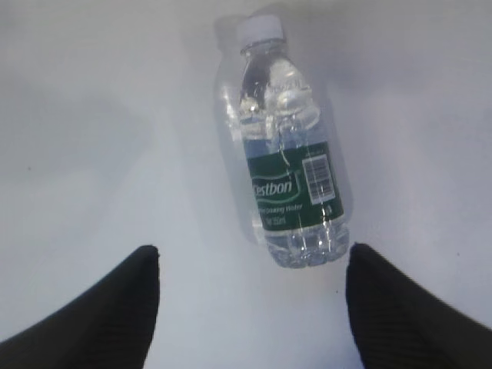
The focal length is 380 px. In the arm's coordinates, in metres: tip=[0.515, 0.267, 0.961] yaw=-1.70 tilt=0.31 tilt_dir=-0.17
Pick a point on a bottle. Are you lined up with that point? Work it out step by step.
Bottle: pixel (284, 132)
Spot straight below the gripper: (246, 197)
Gap right in the picture ≈ 0.026 m
Gap up in the picture ≈ 0.052 m
Picture right, in the arm's axes = (cos(yaw), sin(yaw)) = (cos(-1.70), sin(-1.70)) = (-0.129, -0.992)
Picture up, in the arm's axes = (-sin(yaw), cos(yaw)) = (0.992, -0.129)
Move = gap right × picture right + gap up × picture up = 0.026 × (-0.129, -0.992) + 0.052 × (0.992, -0.129) = (0.048, -0.033) m
New position = tip + move = (0.515, 0.267) + (0.048, -0.033) = (0.563, 0.234) m
Length of the move = √(0.048² + (-0.033)²) = 0.058 m
Lined up (within 0.02 m)? 0.058 ≥ 0.02, so no
